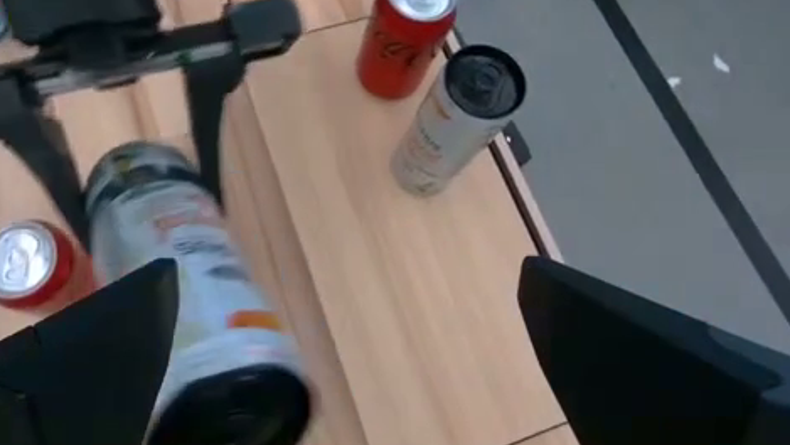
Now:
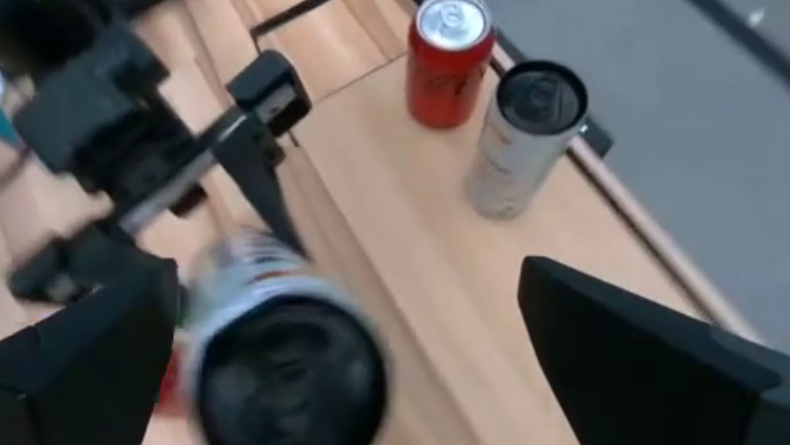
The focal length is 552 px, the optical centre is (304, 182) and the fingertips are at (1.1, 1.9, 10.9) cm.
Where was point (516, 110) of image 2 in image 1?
[460, 89]
